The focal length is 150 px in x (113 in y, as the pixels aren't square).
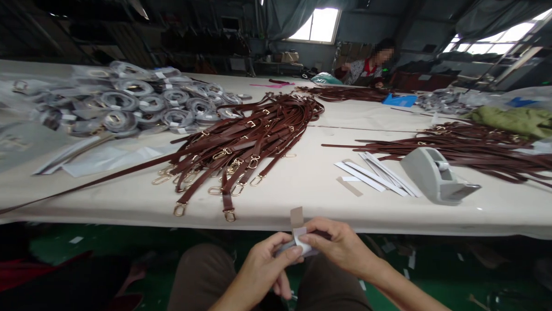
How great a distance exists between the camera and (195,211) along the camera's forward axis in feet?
1.301

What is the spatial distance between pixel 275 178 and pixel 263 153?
0.124 metres

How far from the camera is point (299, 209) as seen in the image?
257 mm

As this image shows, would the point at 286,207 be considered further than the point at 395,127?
No

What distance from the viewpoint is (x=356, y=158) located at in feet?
1.685

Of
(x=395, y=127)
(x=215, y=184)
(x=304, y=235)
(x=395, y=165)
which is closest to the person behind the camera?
(x=304, y=235)

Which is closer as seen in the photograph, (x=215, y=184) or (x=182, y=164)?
(x=215, y=184)

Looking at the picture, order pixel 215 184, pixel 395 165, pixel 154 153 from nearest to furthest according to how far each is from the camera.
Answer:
pixel 215 184 → pixel 395 165 → pixel 154 153

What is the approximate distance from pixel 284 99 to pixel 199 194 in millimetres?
898

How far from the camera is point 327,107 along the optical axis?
3.223 ft

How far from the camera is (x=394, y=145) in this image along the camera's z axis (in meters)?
0.570

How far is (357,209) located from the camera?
352mm

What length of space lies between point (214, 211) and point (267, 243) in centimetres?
19.6

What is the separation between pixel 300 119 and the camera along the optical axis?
69.0cm

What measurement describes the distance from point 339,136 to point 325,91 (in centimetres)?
87.8

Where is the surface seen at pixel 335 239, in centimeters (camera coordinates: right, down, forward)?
(9.2, 17.2, 21.9)

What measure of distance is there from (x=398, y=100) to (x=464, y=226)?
116.4 cm

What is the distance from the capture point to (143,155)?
1.684 ft

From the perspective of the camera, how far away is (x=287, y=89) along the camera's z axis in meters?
1.342

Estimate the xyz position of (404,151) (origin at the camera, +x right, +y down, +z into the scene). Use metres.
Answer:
(0.519, -0.020, 0.538)

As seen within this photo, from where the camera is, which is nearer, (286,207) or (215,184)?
(286,207)

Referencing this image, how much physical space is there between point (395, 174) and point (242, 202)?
0.484 m

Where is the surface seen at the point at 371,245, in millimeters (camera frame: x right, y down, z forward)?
(614, 762, 874)
